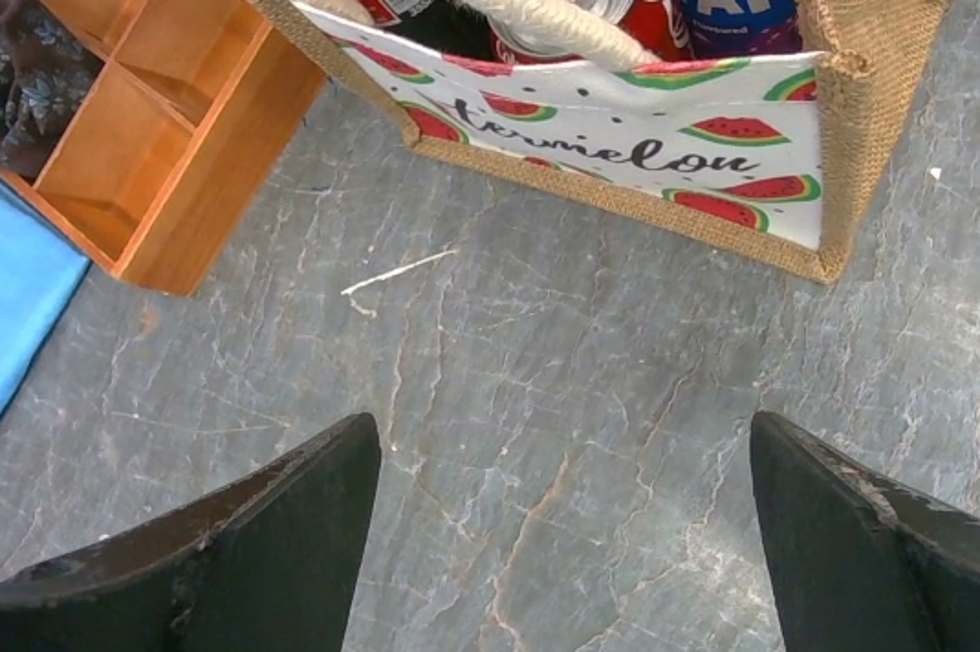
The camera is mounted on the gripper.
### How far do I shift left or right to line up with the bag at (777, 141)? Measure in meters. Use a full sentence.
Measured left/right from the fingertips, the bag at (777, 141) sits 0.063 m to the right.

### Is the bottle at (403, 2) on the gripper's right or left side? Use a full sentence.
Relative to the gripper, the bottle at (403, 2) is on the left.

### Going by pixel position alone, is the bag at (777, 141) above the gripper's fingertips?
Yes.

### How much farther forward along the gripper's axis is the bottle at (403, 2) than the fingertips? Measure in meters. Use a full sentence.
The approach depth from the fingertips to the bottle at (403, 2) is about 0.157 m.

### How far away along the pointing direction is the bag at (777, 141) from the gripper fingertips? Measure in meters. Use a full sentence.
Measured along the approach axis, the fingertips are short of the bag at (777, 141) by 0.095 m.

